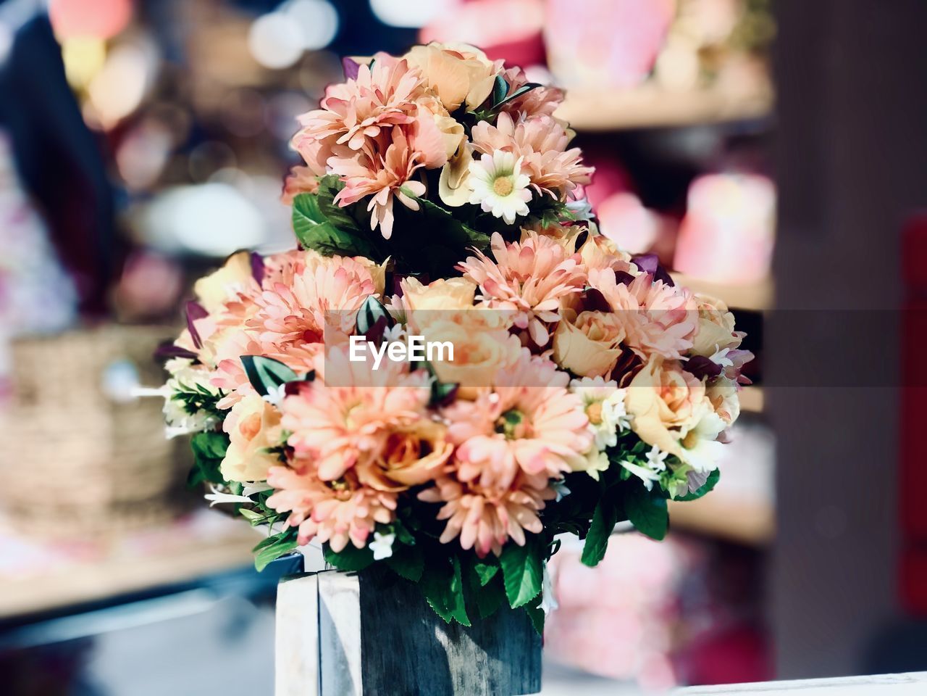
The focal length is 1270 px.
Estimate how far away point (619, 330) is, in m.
0.682
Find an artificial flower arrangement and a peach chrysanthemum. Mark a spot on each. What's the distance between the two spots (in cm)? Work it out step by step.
Artificial flower arrangement: pixel (516, 327), depth ≈ 67.8 cm
Peach chrysanthemum: pixel (351, 412), depth ≈ 63.9 cm
Difference across the image ≈ 9.5 cm
Depth difference = 67.8 − 63.9 = 3.9 cm
Total distance = √(difference across the image² + depth difference²) = √(9.5² + 3.9²) = 10.3 cm
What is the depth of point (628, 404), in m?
0.666
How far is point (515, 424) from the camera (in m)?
0.649
